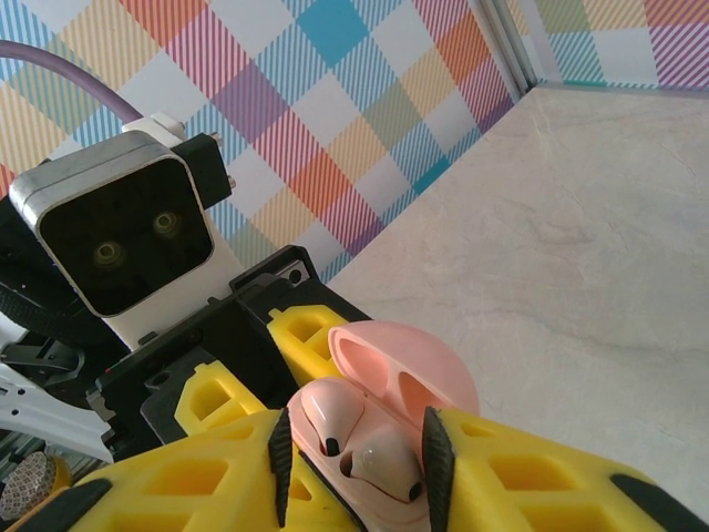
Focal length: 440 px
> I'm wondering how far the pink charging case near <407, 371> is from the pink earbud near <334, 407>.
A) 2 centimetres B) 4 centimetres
A
